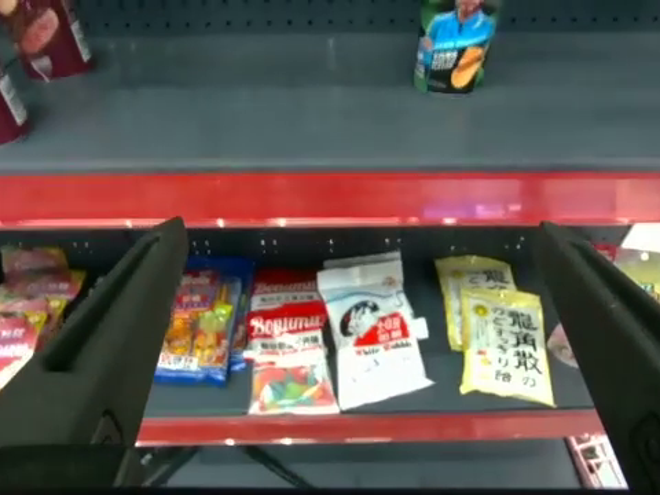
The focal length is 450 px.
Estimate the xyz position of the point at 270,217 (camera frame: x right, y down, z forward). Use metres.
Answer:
(-0.046, -0.023, 0.349)

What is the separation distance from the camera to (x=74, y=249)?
2.699ft

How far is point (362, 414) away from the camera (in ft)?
2.10

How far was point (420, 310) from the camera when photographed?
766 mm

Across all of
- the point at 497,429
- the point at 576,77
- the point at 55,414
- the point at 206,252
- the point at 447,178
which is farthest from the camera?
the point at 206,252

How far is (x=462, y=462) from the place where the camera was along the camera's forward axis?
3.175 ft

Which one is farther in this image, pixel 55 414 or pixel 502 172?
pixel 502 172

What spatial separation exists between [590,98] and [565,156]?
125 millimetres

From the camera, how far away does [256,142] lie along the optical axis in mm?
371

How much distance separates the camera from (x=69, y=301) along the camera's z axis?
2.481ft

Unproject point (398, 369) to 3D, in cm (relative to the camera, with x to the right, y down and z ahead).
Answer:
(10.1, 18.0, 66.5)

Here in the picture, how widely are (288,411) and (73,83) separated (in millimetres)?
483

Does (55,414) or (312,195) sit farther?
(312,195)

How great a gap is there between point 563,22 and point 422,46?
260 millimetres

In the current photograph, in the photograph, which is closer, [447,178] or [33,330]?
[447,178]

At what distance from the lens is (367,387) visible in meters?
0.65

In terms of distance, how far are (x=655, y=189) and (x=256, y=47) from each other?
42.7cm

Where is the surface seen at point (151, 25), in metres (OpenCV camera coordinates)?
(-0.218, -0.273, 0.556)

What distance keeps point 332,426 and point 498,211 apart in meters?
0.43

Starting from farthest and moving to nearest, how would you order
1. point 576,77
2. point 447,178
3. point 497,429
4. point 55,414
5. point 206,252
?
point 206,252, point 497,429, point 576,77, point 447,178, point 55,414

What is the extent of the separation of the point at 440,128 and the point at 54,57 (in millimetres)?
384

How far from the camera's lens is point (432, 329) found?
0.73 meters

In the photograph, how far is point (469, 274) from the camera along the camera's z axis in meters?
0.80
